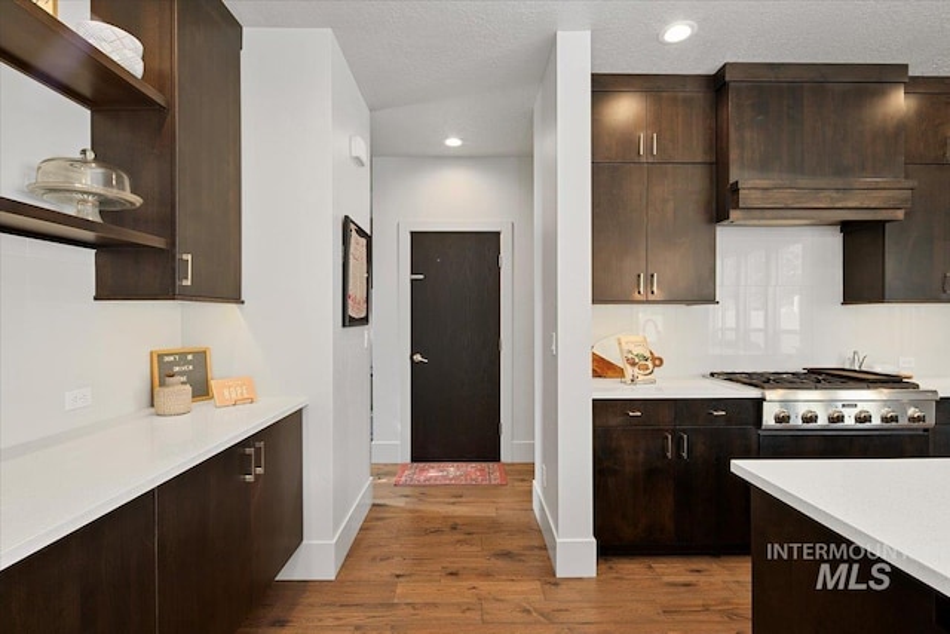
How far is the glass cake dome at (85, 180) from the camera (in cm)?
176.2
